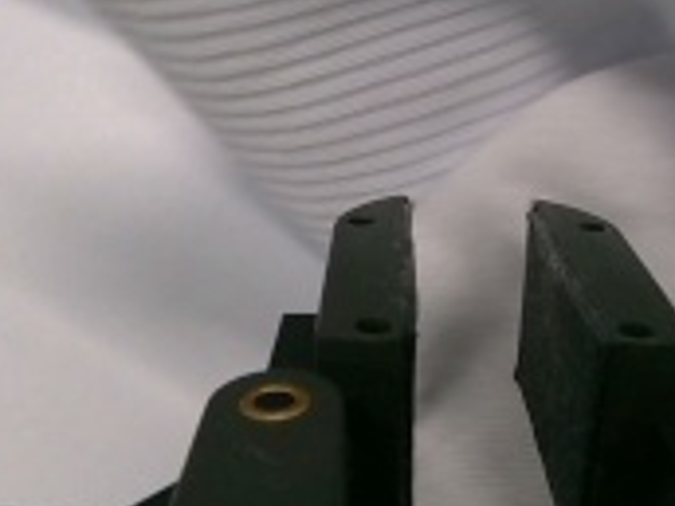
- distance camera the point at (374, 256)
A rough figure will do.
- 4 in
- distance camera the point at (253, 413)
A rough figure will do.
- 3 in
- distance camera the point at (100, 158)
A rough figure will do.
- 8 in
- distance camera the point at (484, 437)
A rough figure will do.
- 4 in
- distance camera the point at (284, 213)
A rough figure will do.
- 7 in
